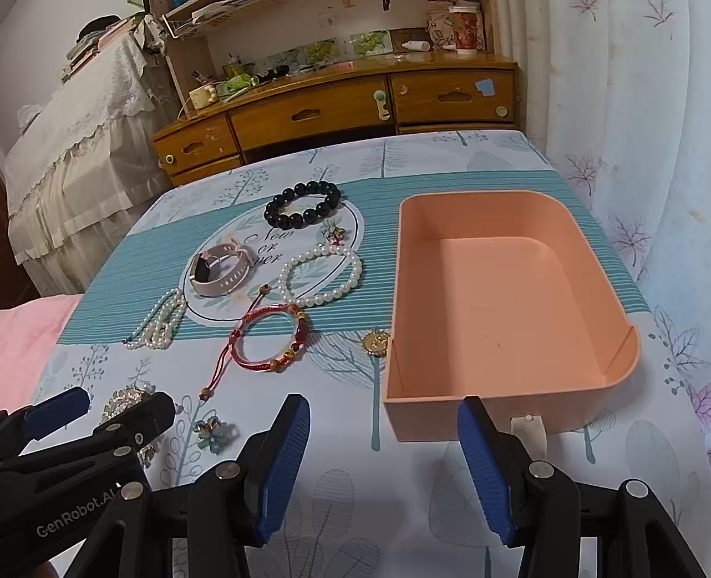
Q1. Say whether the point at (330, 234) is located less than 21 cm from the camera that shot this.
A1. no

Q2. need distance the point at (298, 333) to the point at (493, 312)
Use a full sentence.
A2. Taking depth into account, the point at (298, 333) and the point at (493, 312) are 13.7 cm apart.

Q3. please estimate depth for the point at (493, 312)
Use a full sentence.
A3. The camera is separated from the point at (493, 312) by 22.0 cm.

Q4. Please tell me whether the point at (116, 474) or the point at (287, 323) is farther from the camera. Use a full sentence.
A4. Measured from the camera, the farther of the point at (116, 474) and the point at (287, 323) is the point at (287, 323).

